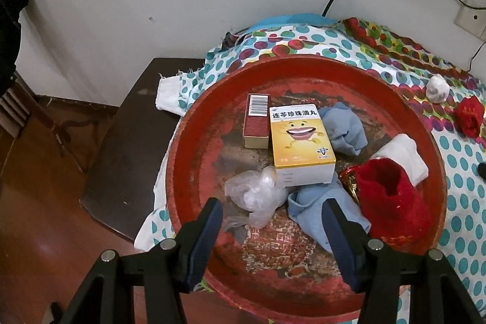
<question>Which side should I shove the red sock seen at (391, 196) from, left or right, so it slides out of the frame across the more distant side edge?
A. right
B. left</question>
<answer>A.</answer>
<question>To centre the white sock seen at (405, 158) in the shot, which way should the camera pan, left or right?
A. right
B. left</question>
<answer>A.</answer>
<question>Seen through the back of a slide of this image, which side holds the white sock seen at (405, 158), left or right?
A. right
B. left</question>
<answer>B.</answer>
